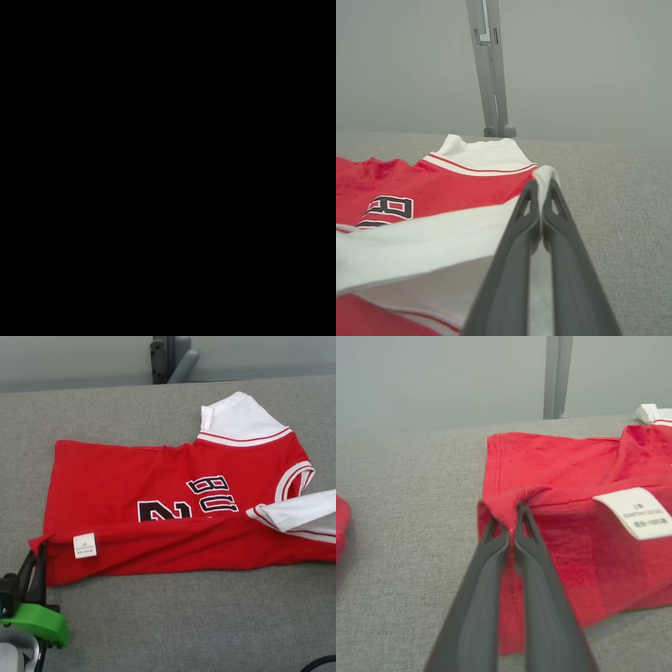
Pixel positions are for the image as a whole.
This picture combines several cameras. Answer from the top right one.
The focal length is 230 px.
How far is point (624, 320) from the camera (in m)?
0.17
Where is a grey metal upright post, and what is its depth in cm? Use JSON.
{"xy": [488, 70], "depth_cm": 55.5}
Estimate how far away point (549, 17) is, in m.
0.48
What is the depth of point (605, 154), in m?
0.35
